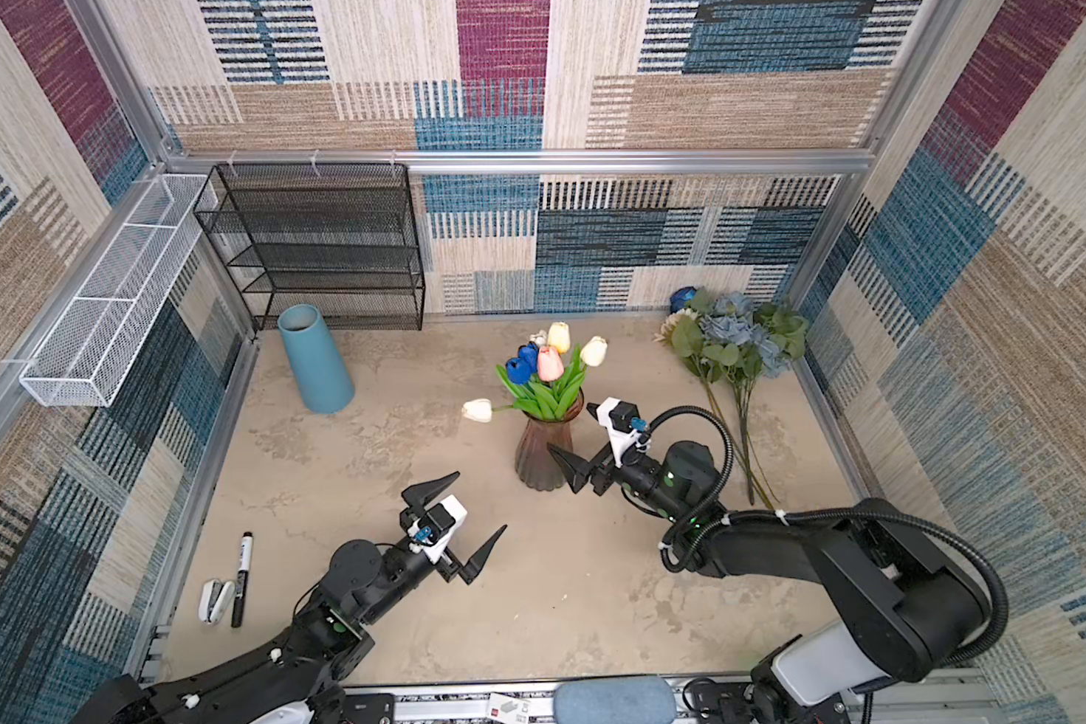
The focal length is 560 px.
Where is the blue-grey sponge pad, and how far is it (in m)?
(590, 703), 0.735 m
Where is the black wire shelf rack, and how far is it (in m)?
(340, 242), 1.121 m
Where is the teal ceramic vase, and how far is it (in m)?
(325, 384), 1.050 m
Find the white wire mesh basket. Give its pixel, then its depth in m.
(87, 355), 0.716 m
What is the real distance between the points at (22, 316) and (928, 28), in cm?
129.5
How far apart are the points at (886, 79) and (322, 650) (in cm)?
115.9
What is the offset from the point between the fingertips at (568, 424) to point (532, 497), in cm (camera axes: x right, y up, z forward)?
-4.7, -13.6, 11.1
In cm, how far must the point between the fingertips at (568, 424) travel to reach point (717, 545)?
27.3
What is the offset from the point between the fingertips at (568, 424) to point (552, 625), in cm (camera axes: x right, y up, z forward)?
-2.4, -30.1, -0.7
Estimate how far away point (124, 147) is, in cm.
87.4
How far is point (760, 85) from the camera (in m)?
0.90
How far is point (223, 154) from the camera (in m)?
0.94
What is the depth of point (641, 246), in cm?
116.4
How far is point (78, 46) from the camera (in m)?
0.78
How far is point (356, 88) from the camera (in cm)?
88.4
